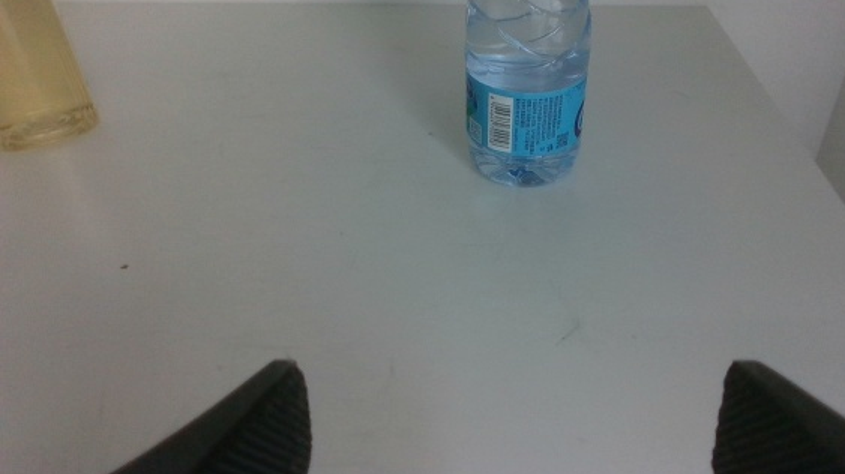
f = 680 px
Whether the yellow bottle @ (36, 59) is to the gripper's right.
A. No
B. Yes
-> A
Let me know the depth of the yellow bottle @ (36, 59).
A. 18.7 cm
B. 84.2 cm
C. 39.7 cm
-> C
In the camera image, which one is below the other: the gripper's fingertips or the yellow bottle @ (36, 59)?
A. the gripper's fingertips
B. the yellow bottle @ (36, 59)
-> A
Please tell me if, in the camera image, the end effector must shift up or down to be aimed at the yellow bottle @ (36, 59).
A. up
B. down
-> A
